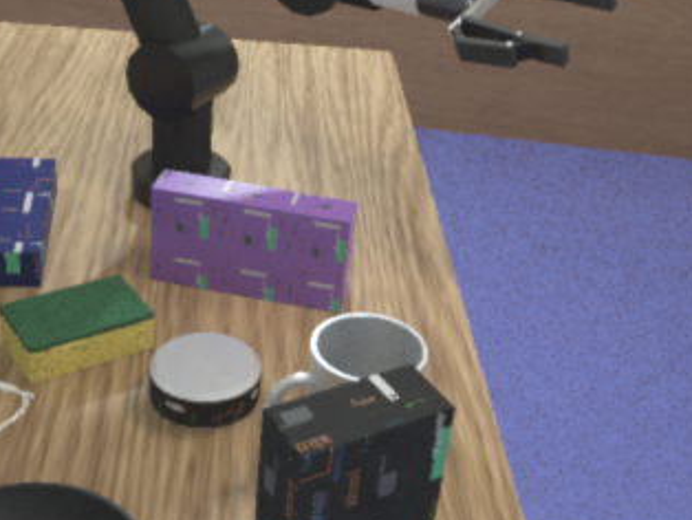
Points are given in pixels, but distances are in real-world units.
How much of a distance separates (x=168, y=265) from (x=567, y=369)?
172.9cm

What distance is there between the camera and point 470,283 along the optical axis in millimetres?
2804

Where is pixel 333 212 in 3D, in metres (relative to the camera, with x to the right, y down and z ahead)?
(-0.010, -0.041, 0.902)

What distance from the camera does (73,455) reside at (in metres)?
0.756

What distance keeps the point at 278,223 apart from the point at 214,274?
84 millimetres

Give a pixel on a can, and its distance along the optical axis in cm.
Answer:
[203,382], 78.4 cm

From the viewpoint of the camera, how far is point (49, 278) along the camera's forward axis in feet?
3.101

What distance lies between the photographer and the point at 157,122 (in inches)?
41.02

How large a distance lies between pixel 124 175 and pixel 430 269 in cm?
35.5

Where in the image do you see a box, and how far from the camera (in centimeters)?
(3, 221), 95.0 centimeters

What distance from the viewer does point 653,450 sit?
2.282 meters

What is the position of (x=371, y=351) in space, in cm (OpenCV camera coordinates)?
(1.9, 6.8, 78.1)

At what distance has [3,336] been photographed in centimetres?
85.1

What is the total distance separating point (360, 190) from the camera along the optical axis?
45.38 inches

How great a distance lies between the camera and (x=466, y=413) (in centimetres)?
83.8
